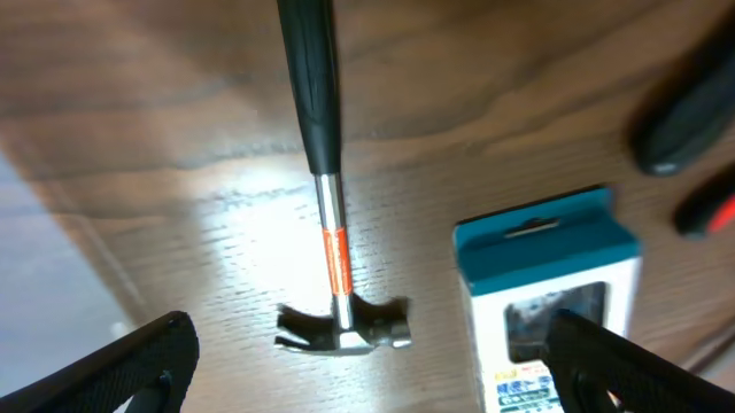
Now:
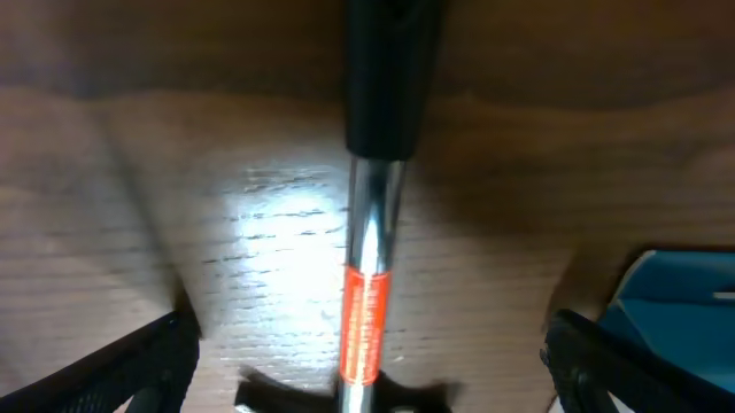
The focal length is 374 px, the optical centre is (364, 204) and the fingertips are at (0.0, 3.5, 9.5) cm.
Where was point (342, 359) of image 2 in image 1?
[331, 284]
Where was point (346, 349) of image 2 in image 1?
[331, 275]
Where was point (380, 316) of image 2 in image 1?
[344, 252]
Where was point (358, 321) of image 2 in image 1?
[333, 256]
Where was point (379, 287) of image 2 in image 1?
[339, 236]
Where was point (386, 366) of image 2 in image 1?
[361, 292]
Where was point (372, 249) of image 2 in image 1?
[331, 216]
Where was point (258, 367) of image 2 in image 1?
[288, 304]
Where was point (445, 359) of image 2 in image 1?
[393, 283]
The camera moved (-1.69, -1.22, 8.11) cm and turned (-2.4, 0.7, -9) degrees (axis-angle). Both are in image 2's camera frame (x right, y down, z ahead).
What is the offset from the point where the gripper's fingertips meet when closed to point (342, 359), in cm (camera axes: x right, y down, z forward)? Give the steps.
In image 1: (331, 284)
Lens distortion: small
Without the rotation = (331, 284) rotated by (2.4, -0.7, 9) degrees = (316, 261)
Disparity in y = 261 − 359 = -98 px
Pixels from centre = 261 − 204 = 57 px
Depth = (focal length × move down − pixels from centre × move ahead) ÷ disparity = (374 × (-1.22) − 57 × 8.11) ÷ (-98) = (-456.28 − 462.27) ÷ (-98) = -918.55 ÷ (-98) = 9.4 cm
Right of the camera = (x − centre x) × depth ÷ focal length = (342 − 364) × 9.4 ÷ 374 = -0.6 cm
Down from the camera = (y − centre y) × depth ÷ focal length = (359 − 204) × 9.4 ÷ 374 = 3.9 cm
Offset = (right, down, depth) − fingertips = (-0.6, 3.9, 9.4) − (0.0, 3.5, 9.5) = (-0.6, 0.4, -0.1) cm
Would the fingertips close on that exact spot? yes
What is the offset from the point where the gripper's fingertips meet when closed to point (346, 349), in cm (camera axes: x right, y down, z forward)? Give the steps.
In image 1: (331, 275)
Lens distortion: small
Without the rotation = (331, 275) rotated by (2.4, -0.7, 9) degrees = (317, 253)
Disparity in y = 253 − 349 = -96 px
Pixels from centre = 253 − 204 = 49 px
Depth = (focal length × move down − pixels from centre × move ahead) ÷ disparity = (374 × (-1.22) − 49 × 8.11) ÷ (-96) = (-456.28 − 397.39) ÷ (-96) = -853.67 ÷ (-96) = 8.9 cm
Right of the camera = (x − centre x) × depth ÷ focal length = (346 − 364) × 8.9 ÷ 374 = -0.4 cm
Down from the camera = (y − centre y) × depth ÷ focal length = (349 − 204) × 8.9 ÷ 374 = 3.5 cm
Offset = (right, down, depth) − fingertips = (-0.4, 3.5, 8.9) − (0.0, 3.5, 9.5) = (-0.4, 0.0, -0.6) cm
Would the fingertips close on that exact spot? yes
